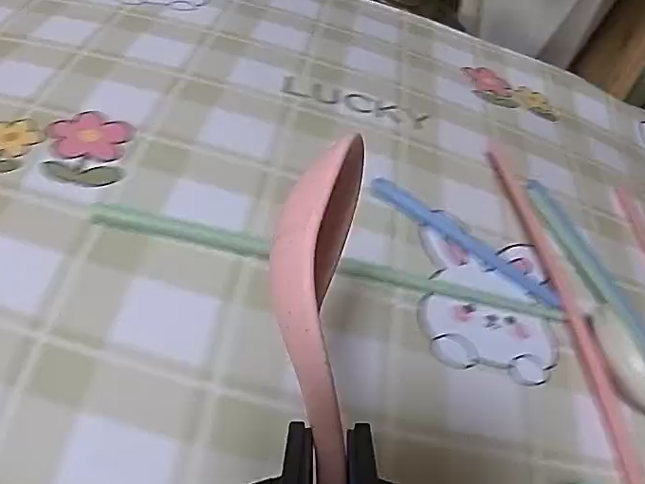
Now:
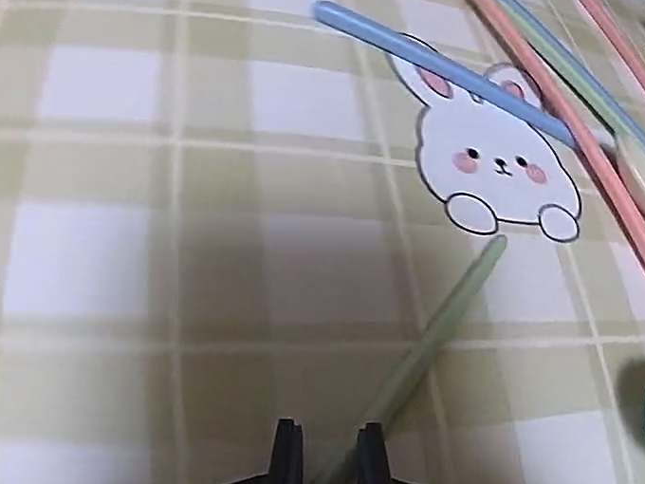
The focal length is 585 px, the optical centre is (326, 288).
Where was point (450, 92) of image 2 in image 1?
[465, 260]
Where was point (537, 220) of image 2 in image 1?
[510, 365]
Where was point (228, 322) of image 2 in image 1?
[253, 382]
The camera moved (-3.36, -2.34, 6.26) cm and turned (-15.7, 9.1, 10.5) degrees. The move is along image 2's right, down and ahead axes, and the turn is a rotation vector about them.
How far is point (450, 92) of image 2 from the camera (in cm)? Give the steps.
Same point in image 1: (465, 260)
Lens distortion: too large to triangulate
Estimated depth ≈ 20.8 cm
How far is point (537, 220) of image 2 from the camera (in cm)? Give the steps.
Same point in image 1: (510, 365)
Lens distortion: too large to triangulate
Estimated depth ≈ 19.1 cm
